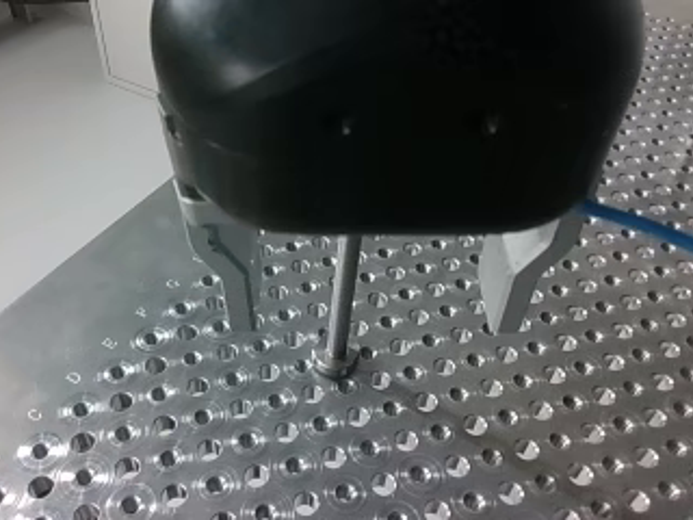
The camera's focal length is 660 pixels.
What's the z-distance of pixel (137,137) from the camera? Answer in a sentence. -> The depth of pixel (137,137) is 158.7 centimetres.
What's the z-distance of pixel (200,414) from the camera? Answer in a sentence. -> The depth of pixel (200,414) is 24.7 centimetres.
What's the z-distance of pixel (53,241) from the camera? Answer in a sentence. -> The depth of pixel (53,241) is 130.3 centimetres.
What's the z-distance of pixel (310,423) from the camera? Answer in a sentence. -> The depth of pixel (310,423) is 24.8 centimetres.
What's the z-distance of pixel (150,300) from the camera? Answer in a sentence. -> The depth of pixel (150,300) is 28.6 centimetres.
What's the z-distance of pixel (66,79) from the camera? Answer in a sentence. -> The depth of pixel (66,79) is 174.4 centimetres.
